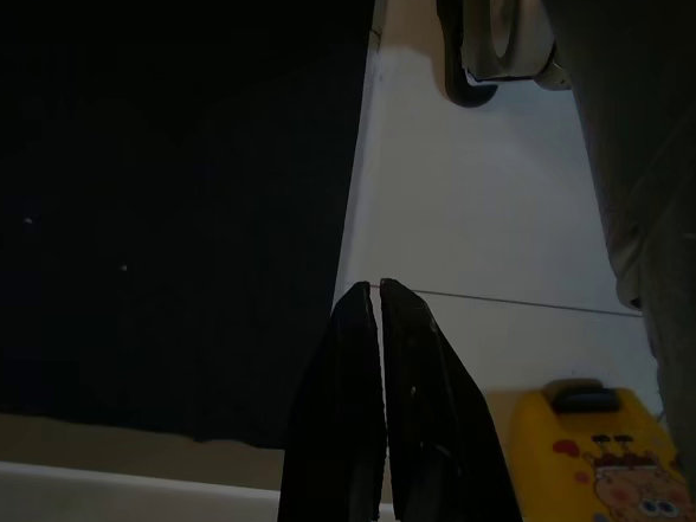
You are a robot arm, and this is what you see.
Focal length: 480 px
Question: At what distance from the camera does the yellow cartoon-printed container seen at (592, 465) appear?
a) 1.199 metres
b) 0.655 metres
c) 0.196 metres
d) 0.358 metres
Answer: b

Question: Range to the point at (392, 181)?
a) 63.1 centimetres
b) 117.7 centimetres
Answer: a

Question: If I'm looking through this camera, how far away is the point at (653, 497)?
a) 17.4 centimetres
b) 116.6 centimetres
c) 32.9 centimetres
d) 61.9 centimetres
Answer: d

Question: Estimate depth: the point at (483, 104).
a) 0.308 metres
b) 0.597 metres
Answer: b

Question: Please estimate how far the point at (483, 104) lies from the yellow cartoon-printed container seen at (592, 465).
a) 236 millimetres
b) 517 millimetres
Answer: b

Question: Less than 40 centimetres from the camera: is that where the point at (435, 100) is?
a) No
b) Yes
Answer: a

